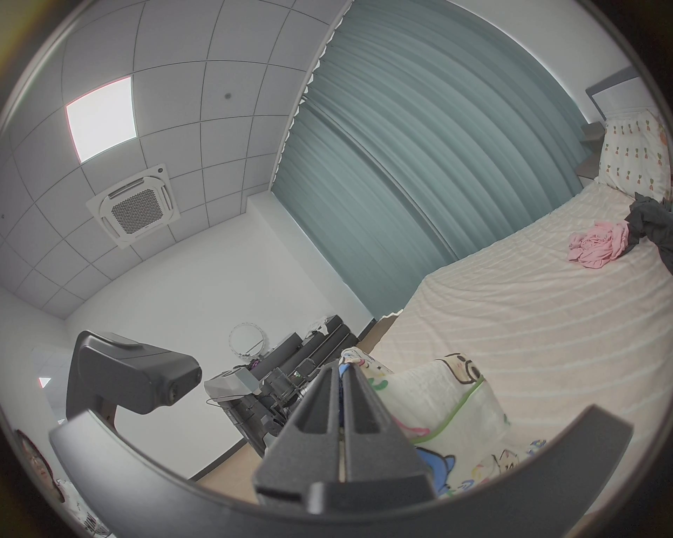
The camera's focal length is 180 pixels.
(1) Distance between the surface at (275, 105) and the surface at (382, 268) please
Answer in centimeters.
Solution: Approx. 240.7 cm.
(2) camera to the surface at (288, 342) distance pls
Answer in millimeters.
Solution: Approx. 2225 mm.
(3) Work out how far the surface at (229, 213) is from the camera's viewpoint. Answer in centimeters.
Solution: Approx. 276.3 cm.
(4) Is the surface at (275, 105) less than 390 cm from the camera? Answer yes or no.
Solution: Yes.
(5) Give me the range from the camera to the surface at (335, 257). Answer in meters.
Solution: Approx. 2.779 m.
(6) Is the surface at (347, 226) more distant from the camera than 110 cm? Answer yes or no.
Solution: Yes.
